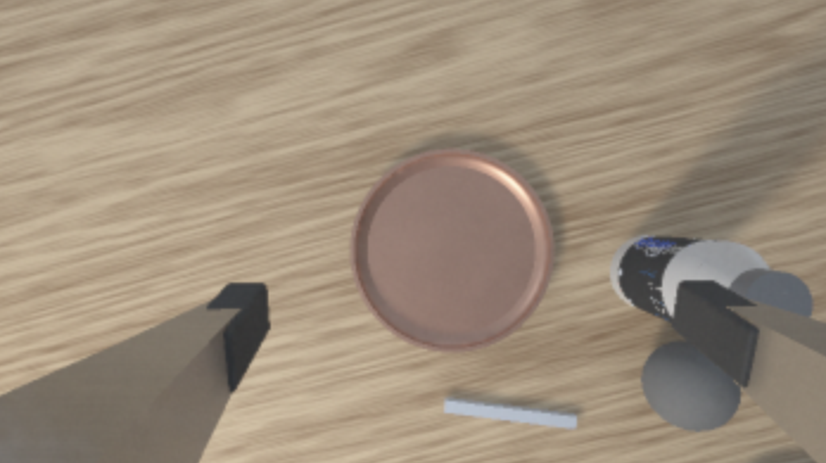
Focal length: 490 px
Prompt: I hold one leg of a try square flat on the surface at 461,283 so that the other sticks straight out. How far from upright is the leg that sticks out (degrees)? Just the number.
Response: 0

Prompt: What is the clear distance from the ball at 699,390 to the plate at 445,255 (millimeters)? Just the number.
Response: 79

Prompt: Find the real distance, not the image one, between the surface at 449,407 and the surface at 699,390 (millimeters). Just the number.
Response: 159

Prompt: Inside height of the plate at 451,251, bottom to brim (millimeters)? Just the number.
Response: 8

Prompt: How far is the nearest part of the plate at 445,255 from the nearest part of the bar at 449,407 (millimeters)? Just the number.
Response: 36

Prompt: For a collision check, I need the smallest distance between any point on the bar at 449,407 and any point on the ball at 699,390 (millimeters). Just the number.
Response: 48

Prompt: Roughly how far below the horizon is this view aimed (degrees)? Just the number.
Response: 88

